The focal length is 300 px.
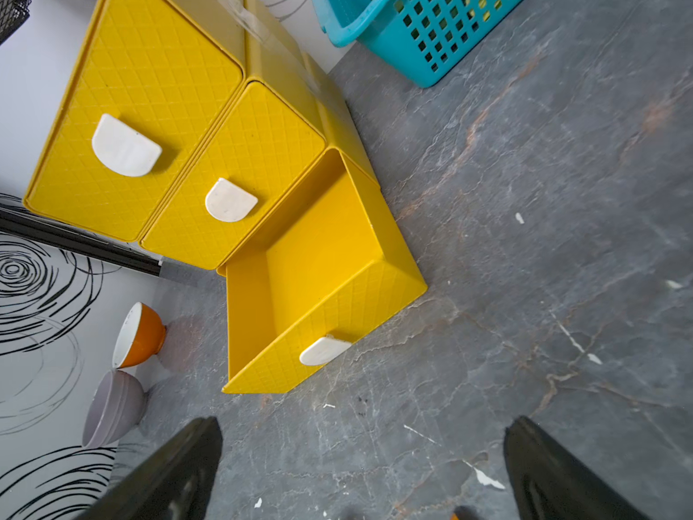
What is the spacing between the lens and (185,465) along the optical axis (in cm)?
7.9

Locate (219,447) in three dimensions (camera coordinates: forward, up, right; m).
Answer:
(0.099, -0.057, -0.041)

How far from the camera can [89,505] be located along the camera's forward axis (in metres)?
0.59

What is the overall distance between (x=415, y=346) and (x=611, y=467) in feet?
0.39

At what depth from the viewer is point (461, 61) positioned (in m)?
0.28

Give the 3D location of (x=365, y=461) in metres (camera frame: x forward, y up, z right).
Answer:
(0.220, -0.138, 0.014)

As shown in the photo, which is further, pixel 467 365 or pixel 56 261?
pixel 56 261

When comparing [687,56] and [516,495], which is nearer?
[516,495]

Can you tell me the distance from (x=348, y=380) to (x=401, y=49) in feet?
0.88

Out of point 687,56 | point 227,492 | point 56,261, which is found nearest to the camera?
point 687,56

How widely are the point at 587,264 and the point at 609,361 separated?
0.163ft

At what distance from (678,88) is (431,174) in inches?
6.07

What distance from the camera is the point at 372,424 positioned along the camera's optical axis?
0.741 feet

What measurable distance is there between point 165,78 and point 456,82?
0.784 feet

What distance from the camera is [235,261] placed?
0.36 meters

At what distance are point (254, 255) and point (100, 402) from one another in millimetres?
450

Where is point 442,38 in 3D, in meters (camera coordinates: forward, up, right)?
(0.255, 0.179, 0.083)

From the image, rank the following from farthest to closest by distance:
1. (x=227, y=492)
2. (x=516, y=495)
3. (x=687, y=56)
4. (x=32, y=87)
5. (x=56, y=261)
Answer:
1. (x=56, y=261)
2. (x=32, y=87)
3. (x=227, y=492)
4. (x=687, y=56)
5. (x=516, y=495)

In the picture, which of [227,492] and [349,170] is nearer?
[349,170]

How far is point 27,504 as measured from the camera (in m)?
0.54

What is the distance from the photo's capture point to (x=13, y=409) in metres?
0.57

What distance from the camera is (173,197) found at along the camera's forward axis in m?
0.26

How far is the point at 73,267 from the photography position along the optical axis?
2.417ft
